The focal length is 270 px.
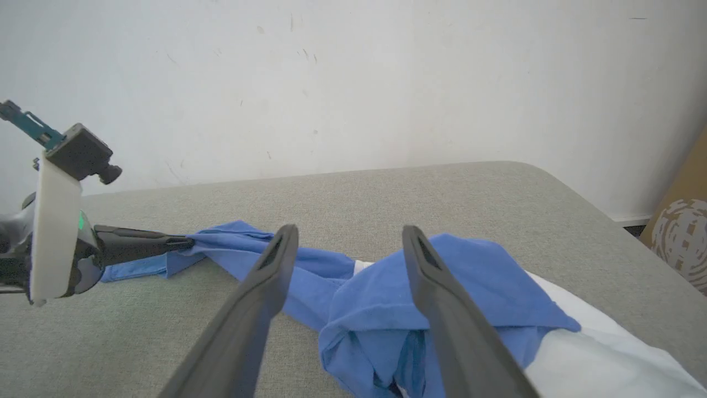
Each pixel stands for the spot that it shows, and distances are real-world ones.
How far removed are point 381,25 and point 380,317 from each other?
1.771 feet

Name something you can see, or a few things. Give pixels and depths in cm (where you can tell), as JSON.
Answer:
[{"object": "cardboard box", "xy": [682, 244]}, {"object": "blue cloth", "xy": [376, 298], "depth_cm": 16.1}, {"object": "white wall", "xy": [354, 82], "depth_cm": 57.5}]

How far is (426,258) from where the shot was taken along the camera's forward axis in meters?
0.09

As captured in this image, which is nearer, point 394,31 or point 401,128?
point 394,31

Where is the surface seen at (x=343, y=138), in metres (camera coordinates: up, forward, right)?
(0.143, 0.647, -0.020)

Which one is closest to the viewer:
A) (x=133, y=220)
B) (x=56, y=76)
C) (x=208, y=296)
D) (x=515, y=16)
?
(x=208, y=296)

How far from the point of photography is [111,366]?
0.23 meters

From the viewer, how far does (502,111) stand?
604 millimetres

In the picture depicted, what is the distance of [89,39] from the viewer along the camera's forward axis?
1.741 ft

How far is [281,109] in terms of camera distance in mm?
611

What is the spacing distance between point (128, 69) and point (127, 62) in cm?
1.3

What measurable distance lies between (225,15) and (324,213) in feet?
1.44

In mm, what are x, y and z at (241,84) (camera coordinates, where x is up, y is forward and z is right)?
(245, 580, -237)

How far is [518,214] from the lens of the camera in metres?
0.37

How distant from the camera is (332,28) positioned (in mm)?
520

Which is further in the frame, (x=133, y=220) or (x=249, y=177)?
(x=249, y=177)

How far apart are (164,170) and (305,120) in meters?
0.40

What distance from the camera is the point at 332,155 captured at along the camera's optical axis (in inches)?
26.44
